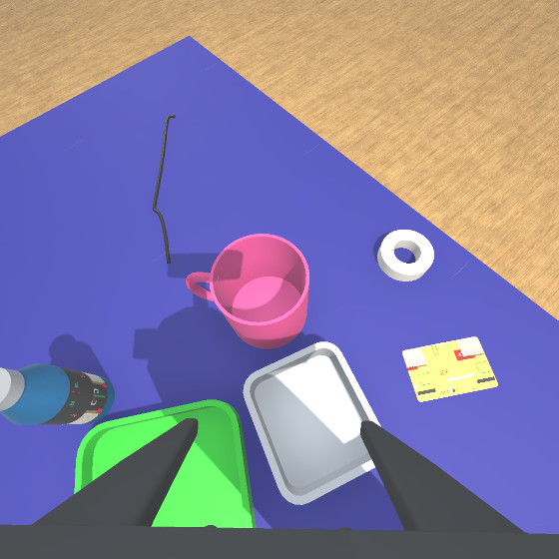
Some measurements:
front-most of the bottle located at column 53, row 395, the surface at column 534, row 461 = bottle located at column 53, row 395
farthest of the mug located at column 259, row 288 and the surface at column 172, row 500 = mug located at column 259, row 288
shallower of the tray located at column 309, row 421 and the surface at column 183, row 48 = tray located at column 309, row 421
the card located at column 448, row 368 range from camera (centimetres) = 35
nearer of the surface at column 386, row 86 and the surface at column 17, row 170 = surface at column 17, row 170
